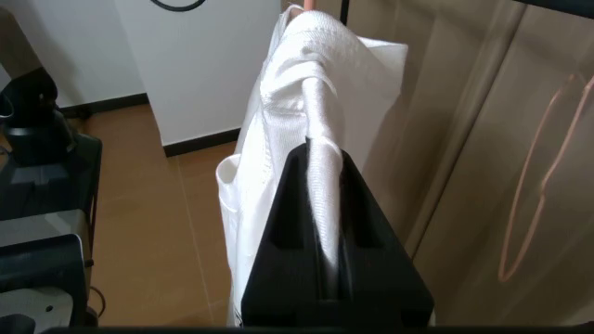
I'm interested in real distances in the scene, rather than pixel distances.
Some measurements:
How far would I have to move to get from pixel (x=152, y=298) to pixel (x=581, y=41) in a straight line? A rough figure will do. Roughly 1486 mm.
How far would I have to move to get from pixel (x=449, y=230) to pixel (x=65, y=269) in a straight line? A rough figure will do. Roughly 1020 mm.
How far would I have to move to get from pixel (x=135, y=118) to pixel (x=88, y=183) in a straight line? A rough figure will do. Roughly 1893 mm.
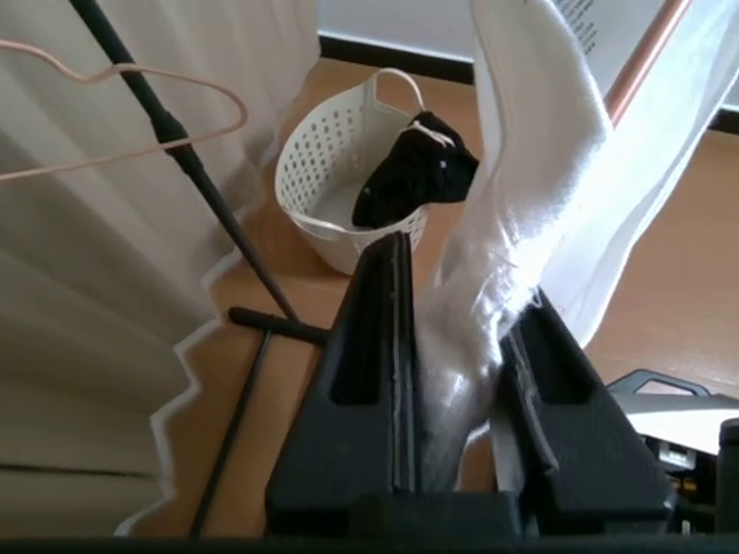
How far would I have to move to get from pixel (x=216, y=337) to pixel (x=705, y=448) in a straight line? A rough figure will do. Roughly 1173 mm.
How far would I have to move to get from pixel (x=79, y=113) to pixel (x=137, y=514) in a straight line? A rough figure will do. Roughly 884 mm.
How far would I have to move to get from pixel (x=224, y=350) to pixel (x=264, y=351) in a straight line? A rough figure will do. Roughly 114 mm.
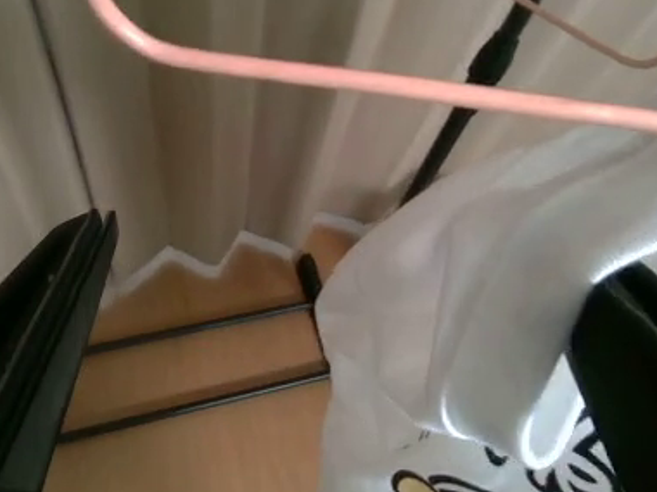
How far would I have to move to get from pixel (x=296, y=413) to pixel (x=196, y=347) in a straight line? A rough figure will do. Roughly 262 mm.
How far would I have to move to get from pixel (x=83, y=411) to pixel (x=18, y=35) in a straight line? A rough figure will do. Roughly 769 mm.
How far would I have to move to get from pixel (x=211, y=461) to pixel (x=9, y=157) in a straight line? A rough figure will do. Roughly 692 mm.
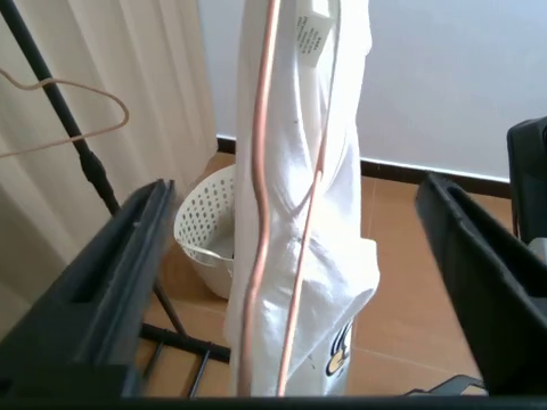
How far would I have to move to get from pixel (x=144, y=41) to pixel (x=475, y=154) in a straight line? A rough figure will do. Roughly 1419 mm.
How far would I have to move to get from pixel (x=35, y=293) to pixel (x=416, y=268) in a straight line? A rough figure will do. Roughly 1297 mm.
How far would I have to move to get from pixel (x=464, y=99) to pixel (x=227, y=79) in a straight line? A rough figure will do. Roughly 987 mm.
